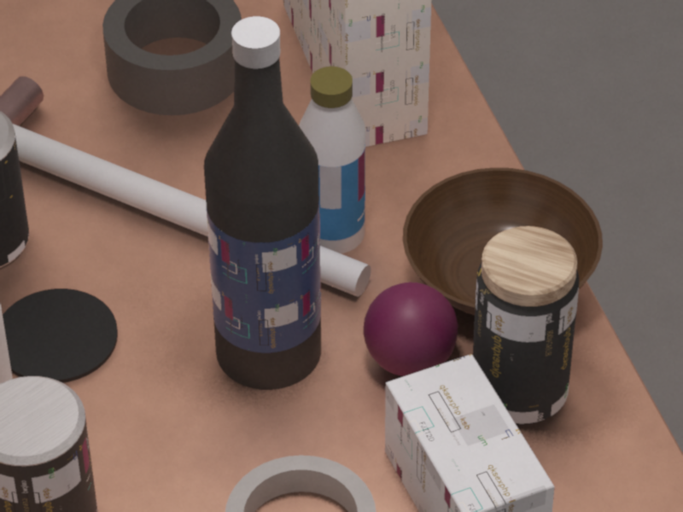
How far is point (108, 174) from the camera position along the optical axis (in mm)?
1792

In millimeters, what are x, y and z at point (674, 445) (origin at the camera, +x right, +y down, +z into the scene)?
(231, 131, 1640)

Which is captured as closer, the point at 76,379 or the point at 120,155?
the point at 76,379

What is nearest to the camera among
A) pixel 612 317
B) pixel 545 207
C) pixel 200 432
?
pixel 200 432

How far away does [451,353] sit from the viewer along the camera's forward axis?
166.8cm

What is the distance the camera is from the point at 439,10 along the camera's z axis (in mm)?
3071

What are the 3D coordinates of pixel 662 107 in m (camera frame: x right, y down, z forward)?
(0.399, -0.185, 2.943)

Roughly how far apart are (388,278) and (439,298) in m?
0.101

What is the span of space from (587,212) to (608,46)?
1314 mm

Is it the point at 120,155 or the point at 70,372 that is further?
the point at 120,155

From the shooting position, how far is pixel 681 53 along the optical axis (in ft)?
9.882

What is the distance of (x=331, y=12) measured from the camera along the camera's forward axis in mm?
1787

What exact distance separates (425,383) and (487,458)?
0.075 metres

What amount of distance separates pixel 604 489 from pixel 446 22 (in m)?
1.513

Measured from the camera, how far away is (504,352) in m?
1.599

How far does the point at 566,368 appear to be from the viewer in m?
1.629

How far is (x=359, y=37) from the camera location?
1763 mm
